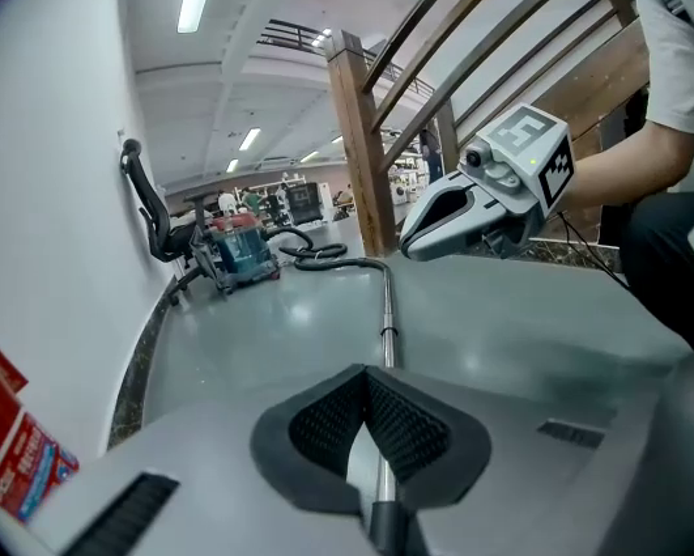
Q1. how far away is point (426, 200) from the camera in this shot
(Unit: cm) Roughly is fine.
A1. Estimated at 20 centimeters.

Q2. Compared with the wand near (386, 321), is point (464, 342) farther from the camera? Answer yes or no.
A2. no

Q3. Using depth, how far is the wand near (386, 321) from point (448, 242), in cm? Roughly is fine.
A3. Around 45 centimeters, point to point.

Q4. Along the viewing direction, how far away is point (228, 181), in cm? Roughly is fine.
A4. It's roughly 548 centimeters from the lens.

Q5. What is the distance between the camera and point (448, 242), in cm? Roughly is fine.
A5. 16 centimeters, roughly.

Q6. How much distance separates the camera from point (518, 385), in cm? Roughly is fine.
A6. Somewhere near 28 centimeters.

